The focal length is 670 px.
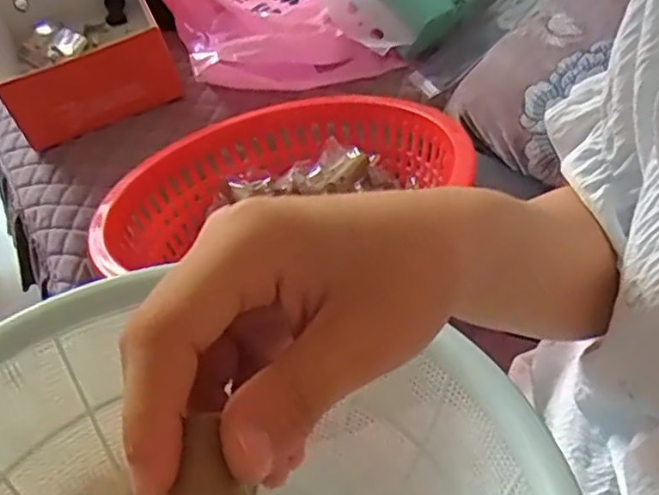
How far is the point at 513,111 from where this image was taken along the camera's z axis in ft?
2.122

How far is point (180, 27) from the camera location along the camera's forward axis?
0.894 metres

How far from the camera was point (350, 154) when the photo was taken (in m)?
0.640

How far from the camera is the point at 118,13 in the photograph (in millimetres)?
951

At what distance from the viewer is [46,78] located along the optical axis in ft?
2.400

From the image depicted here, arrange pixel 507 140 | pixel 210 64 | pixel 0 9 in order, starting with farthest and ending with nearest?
1. pixel 0 9
2. pixel 210 64
3. pixel 507 140

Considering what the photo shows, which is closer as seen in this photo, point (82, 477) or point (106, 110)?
point (82, 477)

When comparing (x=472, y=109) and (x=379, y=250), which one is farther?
(x=472, y=109)

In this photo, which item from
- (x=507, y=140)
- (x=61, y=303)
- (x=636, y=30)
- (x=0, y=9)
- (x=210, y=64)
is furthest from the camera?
(x=0, y=9)

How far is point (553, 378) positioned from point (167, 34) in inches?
27.72

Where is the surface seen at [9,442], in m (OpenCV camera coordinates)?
(-0.174, 0.105, 0.372)

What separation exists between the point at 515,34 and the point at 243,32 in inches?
13.19

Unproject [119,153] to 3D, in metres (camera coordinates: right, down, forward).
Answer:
(-0.241, -0.109, 0.770)

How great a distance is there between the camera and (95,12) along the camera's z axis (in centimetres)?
101.7

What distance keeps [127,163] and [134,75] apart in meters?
0.102

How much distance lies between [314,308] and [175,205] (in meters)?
0.517

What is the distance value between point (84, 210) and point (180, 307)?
615 mm

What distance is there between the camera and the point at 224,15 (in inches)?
33.31

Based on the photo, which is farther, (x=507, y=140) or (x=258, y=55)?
(x=258, y=55)

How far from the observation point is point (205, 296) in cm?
16.0

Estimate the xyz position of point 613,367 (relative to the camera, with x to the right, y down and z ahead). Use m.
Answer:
(0.133, 0.056, 0.314)

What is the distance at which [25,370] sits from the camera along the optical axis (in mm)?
371

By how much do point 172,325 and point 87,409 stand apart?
27.5 cm
